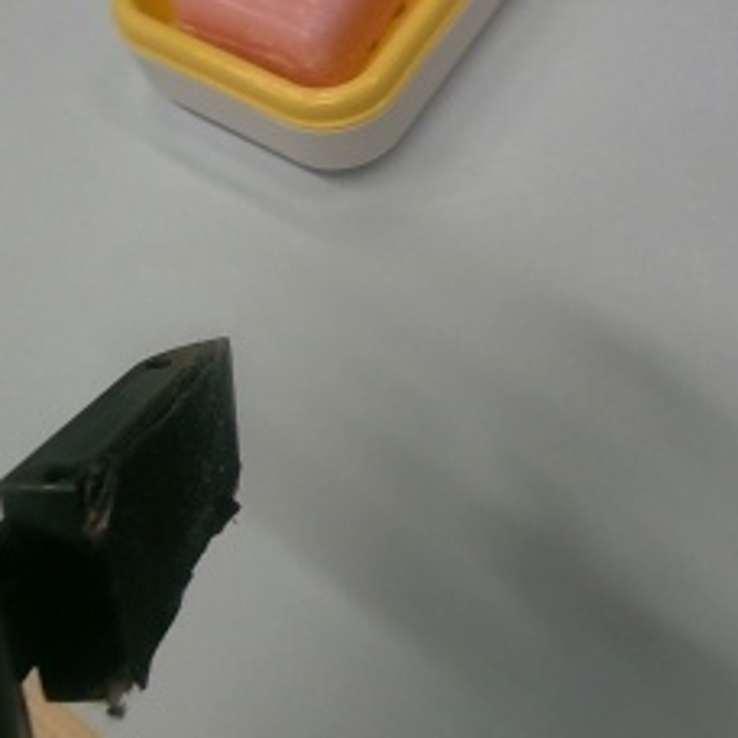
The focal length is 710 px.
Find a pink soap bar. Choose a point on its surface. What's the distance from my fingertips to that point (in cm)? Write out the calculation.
Where the fingertips would meet: pixel (494, 390), depth ≈ 11.2 cm
Pink soap bar: pixel (296, 14), depth ≈ 18.9 cm
Forward = object depth - fingertip depth = 18.9 - 11.2 = 7.7 cm
Right of the fingertips ≈ -4.7 cm
Down from the fingertips ≈ -9.7 cm
Straight-line distance = √(forward² + right² + down²) = √(7.7² + (-4.7)² + (-9.7)²) = 13.2 cm
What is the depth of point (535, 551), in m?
0.18
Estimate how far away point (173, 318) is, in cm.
20.2
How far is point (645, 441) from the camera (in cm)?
18.5
